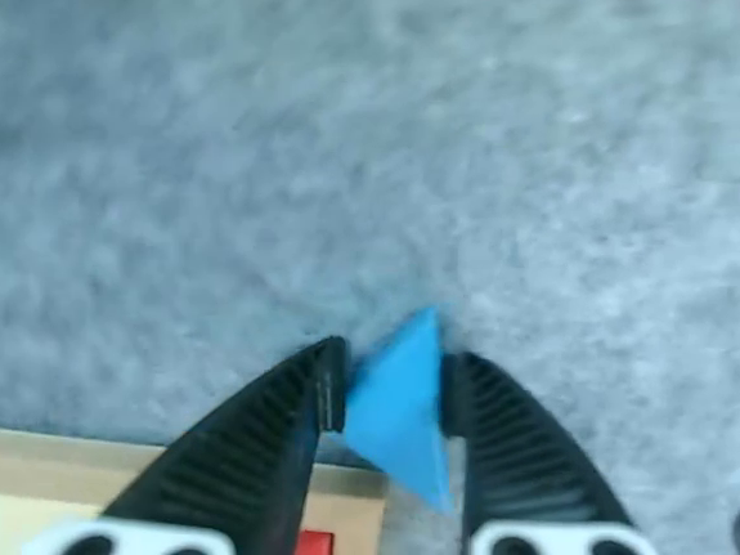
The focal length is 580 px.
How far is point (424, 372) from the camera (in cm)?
11.0
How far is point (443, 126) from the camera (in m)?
0.104
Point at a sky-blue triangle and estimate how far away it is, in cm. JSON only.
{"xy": [399, 407], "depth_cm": 11.1}
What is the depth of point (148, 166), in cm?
10.8
